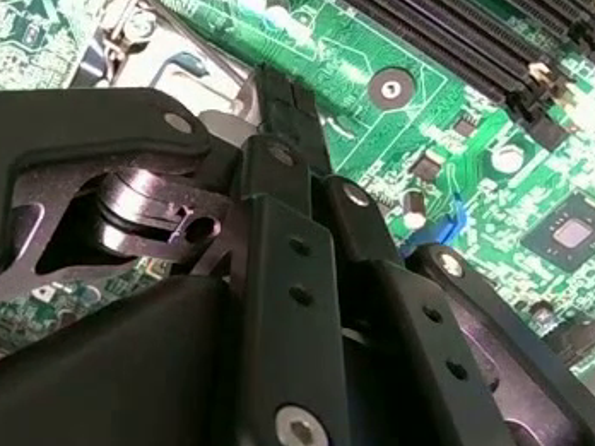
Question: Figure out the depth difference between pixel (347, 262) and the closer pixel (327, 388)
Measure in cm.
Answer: About 4.1 cm further away.

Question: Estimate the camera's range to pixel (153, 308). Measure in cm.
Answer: 8.4 cm or so.

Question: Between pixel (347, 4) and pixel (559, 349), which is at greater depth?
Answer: Pixel (559, 349), I'd say.

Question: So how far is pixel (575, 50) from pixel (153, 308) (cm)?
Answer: Roughly 13.2 cm.

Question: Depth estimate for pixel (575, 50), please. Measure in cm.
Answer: Roughly 17.1 cm from the viewpoint.

